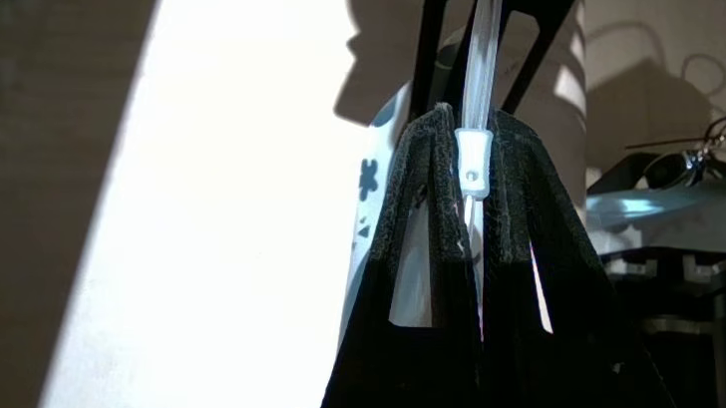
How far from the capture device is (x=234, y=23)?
0.988 ft

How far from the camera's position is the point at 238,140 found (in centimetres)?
28.4

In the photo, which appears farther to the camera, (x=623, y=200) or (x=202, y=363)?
(x=623, y=200)

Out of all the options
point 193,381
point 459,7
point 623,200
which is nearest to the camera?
point 459,7

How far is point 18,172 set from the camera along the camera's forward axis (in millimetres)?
282

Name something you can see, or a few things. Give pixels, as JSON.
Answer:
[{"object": "white zip slider", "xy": [476, 168]}]

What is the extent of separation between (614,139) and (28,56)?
100.8cm

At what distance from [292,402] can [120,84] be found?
6.17 inches

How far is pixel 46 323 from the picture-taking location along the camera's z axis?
0.861ft

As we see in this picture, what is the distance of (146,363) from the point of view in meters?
0.257

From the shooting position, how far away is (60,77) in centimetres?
29.5

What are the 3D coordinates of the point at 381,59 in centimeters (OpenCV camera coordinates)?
(0.9, -6.7, 29.4)

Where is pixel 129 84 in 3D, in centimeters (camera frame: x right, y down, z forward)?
(-10.3, -5.4, 29.3)

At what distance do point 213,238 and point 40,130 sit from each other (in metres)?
0.092

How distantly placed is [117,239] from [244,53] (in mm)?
98

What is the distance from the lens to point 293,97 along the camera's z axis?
0.949 ft

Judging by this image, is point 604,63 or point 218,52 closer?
point 218,52

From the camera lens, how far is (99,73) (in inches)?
11.62
